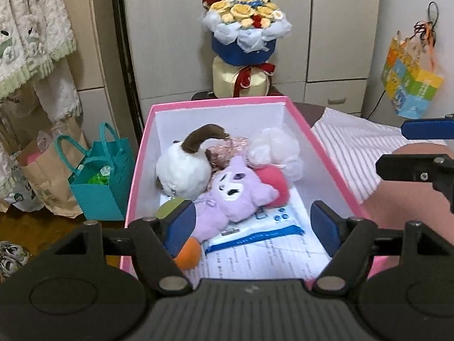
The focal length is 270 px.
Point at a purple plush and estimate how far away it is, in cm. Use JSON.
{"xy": [236, 192], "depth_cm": 28.9}
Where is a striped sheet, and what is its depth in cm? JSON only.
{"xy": [351, 144], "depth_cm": 48.1}
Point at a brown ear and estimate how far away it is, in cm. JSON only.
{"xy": [199, 139], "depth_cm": 29.9}
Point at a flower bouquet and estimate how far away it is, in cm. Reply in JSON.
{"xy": [245, 39], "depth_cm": 69.2}
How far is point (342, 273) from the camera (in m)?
0.064
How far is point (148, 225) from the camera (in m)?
0.093
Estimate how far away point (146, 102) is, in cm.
101.0
